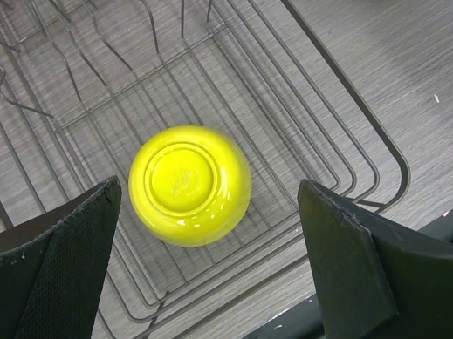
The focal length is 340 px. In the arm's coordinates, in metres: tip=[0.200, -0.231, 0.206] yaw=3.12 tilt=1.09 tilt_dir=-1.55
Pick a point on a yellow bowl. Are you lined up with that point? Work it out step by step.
Yellow bowl: pixel (189, 175)
Spot straight below the gripper: (225, 200)
Gap right in the picture ≈ -0.027 m
Gap up in the picture ≈ 0.018 m
Picture right, in the arm's axes = (cos(yaw), sin(yaw)) = (cos(3.12), sin(3.12)) = (-1.000, 0.022)
Picture up, in the arm's axes = (-sin(yaw), cos(yaw)) = (-0.022, -1.000)
Move = gap right · picture right + gap up · picture up = -0.027 · (-1.000, 0.022) + 0.018 · (-0.022, -1.000) = (0.027, -0.019) m
New position = tip + move = (0.200, -0.231) + (0.027, -0.019) = (0.227, -0.250) m
Distance to move = √(0.027² + (-0.019)²) = 0.033 m
Lined up (within 0.02 m)? 0.033 ≥ 0.02, so no
